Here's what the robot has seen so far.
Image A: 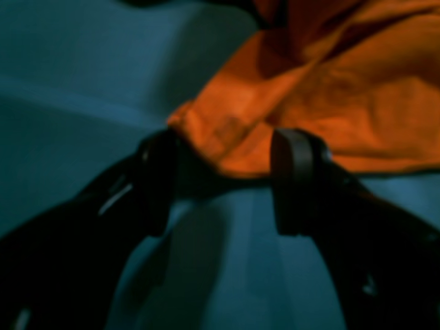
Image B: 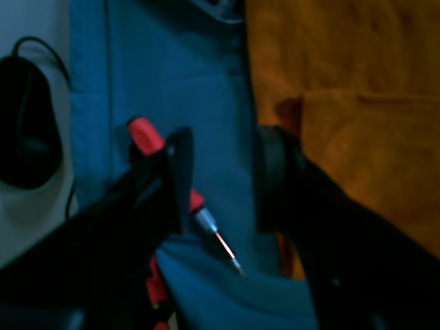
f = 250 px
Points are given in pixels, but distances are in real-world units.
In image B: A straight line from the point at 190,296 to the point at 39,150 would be 17 centimeters long.
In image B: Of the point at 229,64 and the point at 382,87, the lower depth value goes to the point at 382,87.
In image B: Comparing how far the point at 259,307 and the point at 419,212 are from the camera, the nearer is the point at 419,212.
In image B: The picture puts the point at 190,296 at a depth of 19 centimeters.
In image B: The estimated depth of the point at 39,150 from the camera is 21 centimeters.
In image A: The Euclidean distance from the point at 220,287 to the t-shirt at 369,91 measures 14 centimeters.
